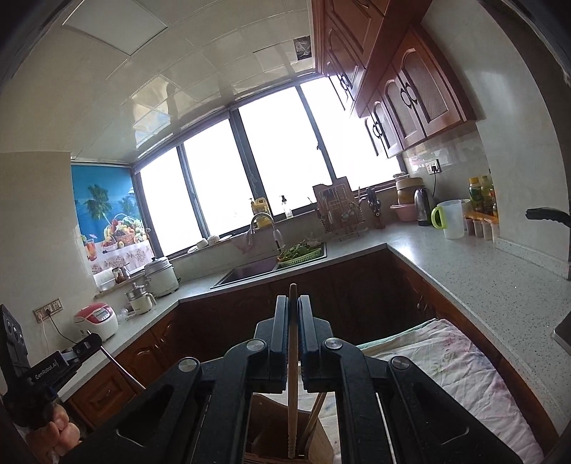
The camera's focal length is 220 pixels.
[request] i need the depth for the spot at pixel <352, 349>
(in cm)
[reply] approx. 7.4cm
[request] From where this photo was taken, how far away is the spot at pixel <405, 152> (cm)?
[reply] approx. 157.9cm
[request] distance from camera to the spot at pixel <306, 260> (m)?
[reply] approx. 1.333m
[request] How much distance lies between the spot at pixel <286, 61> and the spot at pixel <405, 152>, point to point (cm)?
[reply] approx. 126.1cm
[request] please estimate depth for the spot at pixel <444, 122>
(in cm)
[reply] approx. 56.7cm
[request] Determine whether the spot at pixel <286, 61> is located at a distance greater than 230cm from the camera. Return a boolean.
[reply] false
